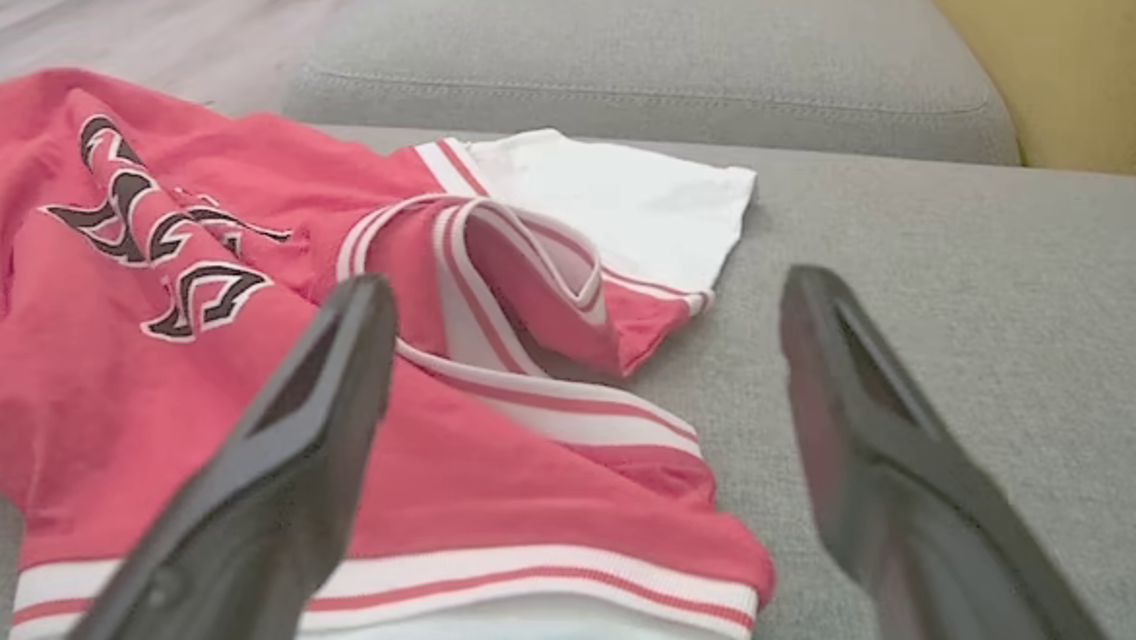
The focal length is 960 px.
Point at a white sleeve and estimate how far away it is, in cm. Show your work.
Pixel: (656, 202)
Endpoints: (437, 176), (740, 235)
Span in the image = √((740 - 437)² + (235 - 176)²) = 309 px
Actual span ≈ 12.4 cm
Distance = focal length × actual span / span in the image = 960 × 12.4 / 309 = 38.5 cm
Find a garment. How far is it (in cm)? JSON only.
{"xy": [26, 305], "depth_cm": 26.4}
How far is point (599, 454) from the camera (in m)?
0.243
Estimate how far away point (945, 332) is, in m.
0.326
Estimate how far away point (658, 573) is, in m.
0.205
